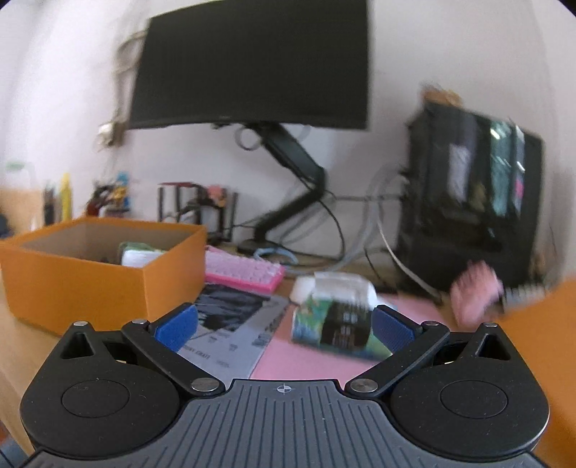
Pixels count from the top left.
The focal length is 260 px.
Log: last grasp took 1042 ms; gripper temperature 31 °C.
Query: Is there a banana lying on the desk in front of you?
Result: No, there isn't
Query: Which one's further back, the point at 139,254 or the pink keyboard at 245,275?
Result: The pink keyboard is the farther one.
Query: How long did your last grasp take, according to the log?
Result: 1042 ms
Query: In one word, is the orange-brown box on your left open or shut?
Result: Open
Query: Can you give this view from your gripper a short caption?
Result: Gripper over a cluttered desk
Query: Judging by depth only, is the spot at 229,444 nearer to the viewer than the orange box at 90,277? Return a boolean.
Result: true
